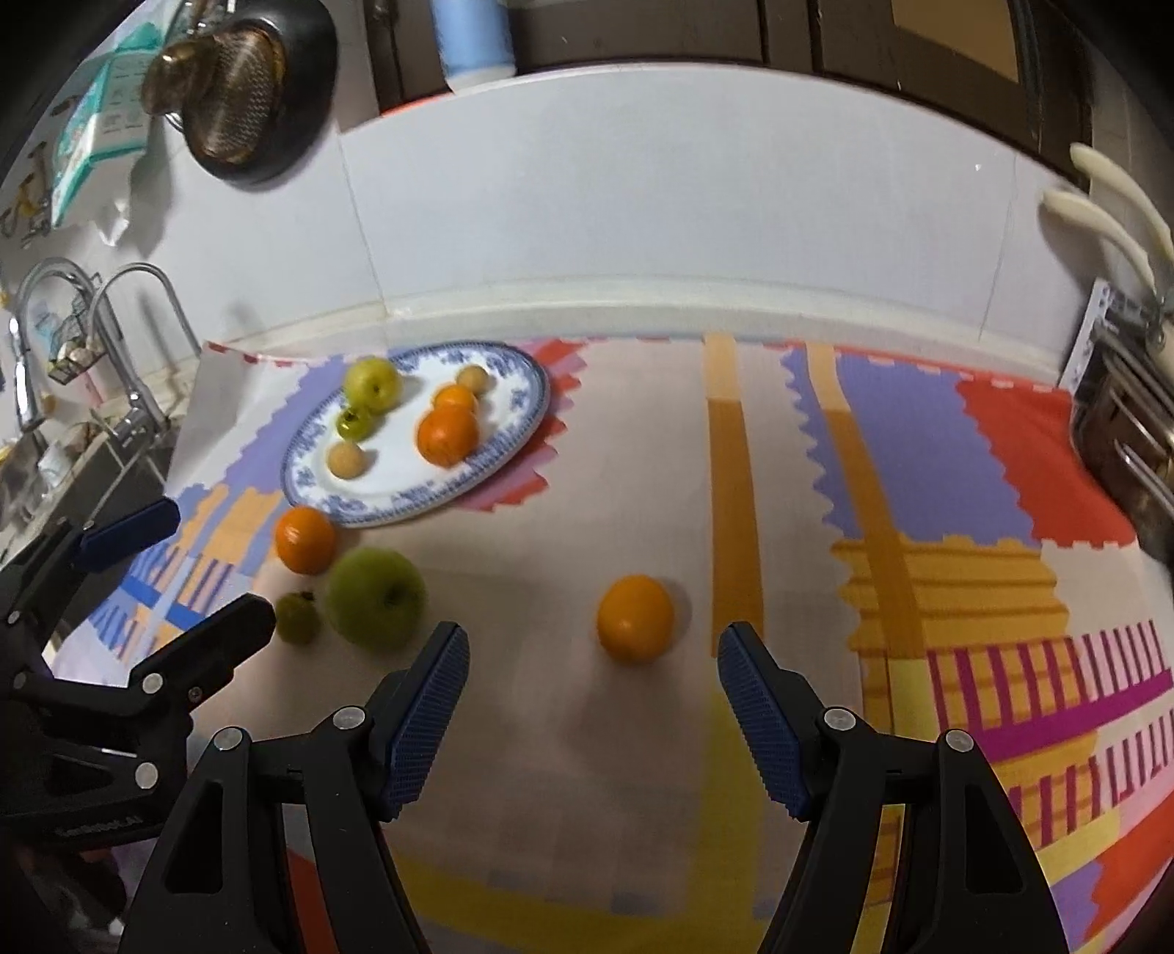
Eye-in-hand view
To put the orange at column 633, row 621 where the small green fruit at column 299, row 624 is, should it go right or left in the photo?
left

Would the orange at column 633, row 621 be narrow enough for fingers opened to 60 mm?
yes

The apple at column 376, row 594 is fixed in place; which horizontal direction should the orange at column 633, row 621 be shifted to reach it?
left

